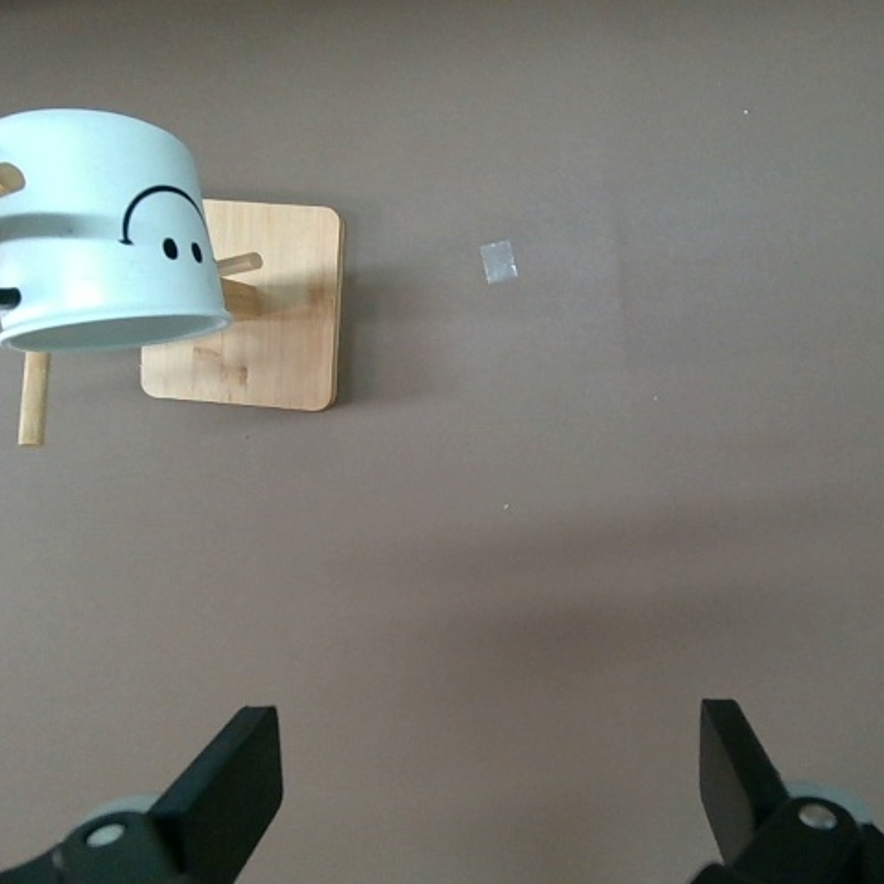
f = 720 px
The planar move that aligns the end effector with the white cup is 17.0 cm left and 13.2 cm up.
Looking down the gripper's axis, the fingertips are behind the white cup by 13.6 cm.
